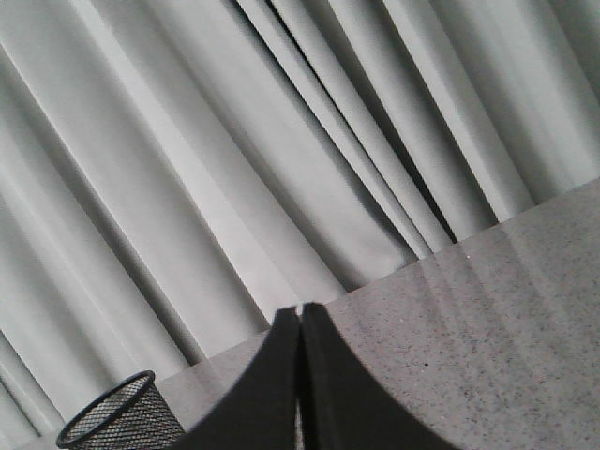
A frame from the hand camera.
Pointing the fingers straight at the bin seen at <120, 418> calls for a shift of 0.14 m to the left and 0.21 m down.
Along the tool axis, the bin seen at <120, 418> sits beyond the tool tip by 0.19 m.
